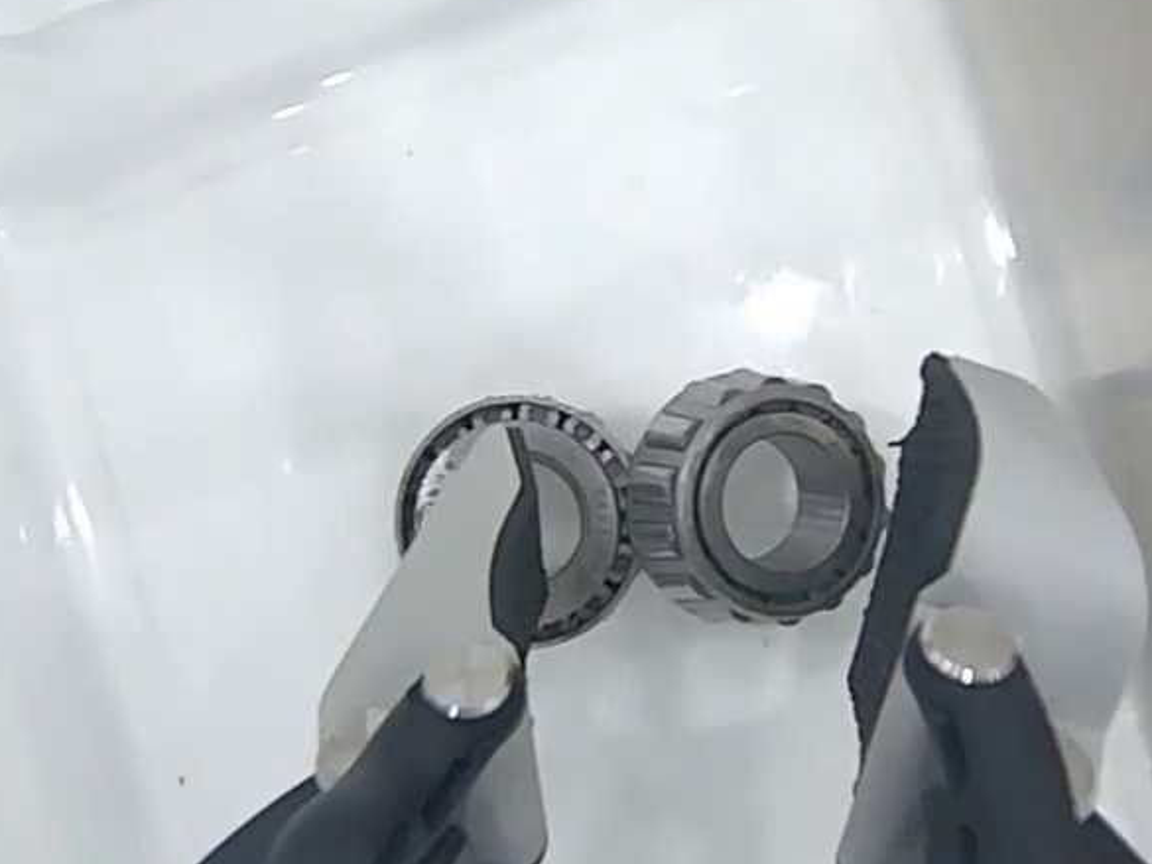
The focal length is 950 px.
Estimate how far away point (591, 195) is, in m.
0.16
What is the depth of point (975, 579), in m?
0.09
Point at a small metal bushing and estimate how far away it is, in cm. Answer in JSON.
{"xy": [690, 455], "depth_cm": 13.4}
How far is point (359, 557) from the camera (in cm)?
16.2
